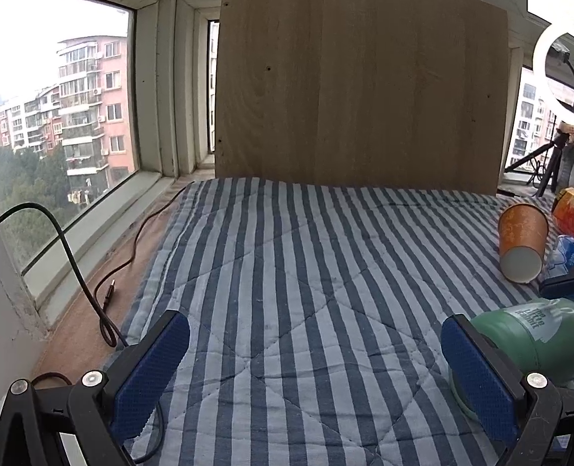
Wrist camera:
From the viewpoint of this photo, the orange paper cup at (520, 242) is 10.0 inches away.
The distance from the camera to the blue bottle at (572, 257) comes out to 8.6 inches.
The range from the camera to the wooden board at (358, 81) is 17.7 inches.
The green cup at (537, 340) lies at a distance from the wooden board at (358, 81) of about 17.8 inches.
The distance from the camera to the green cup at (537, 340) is 4.8 inches.
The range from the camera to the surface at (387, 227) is 14.9 inches.
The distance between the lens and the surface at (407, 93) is 17.9 inches.
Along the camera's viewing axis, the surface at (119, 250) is 13.4 inches out.
